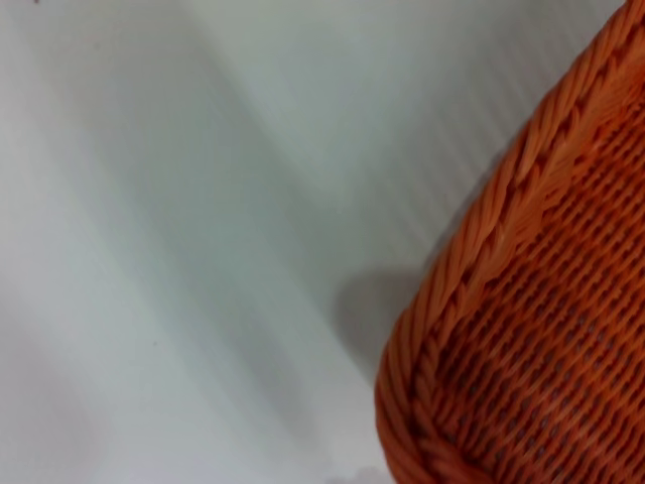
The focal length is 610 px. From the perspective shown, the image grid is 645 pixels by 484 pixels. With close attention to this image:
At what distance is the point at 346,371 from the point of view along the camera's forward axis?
0.820ft

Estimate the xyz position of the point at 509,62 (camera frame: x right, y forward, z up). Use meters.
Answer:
(0.088, 0.299, 0.088)

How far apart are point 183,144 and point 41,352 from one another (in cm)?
9.5

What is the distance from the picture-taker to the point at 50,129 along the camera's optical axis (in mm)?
236

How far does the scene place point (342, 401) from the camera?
0.811 ft

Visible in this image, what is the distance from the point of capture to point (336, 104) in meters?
0.27

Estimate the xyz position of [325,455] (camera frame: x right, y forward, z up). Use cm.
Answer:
(-0.2, 24.2, -8.3)

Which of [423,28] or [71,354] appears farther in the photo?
[423,28]

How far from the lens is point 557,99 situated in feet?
0.69

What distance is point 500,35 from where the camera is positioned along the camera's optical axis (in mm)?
301

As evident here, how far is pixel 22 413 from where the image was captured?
217 mm

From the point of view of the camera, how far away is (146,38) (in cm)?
25.3

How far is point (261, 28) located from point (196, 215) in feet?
0.29

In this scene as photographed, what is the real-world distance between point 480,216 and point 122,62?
15.5 centimetres

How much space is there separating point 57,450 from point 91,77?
0.464 ft

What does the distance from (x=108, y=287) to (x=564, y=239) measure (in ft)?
0.66

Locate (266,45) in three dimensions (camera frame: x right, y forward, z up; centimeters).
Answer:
(-2.7, 26.7, 8.6)

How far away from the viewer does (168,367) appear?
232 millimetres

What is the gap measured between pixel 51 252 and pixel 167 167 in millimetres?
54
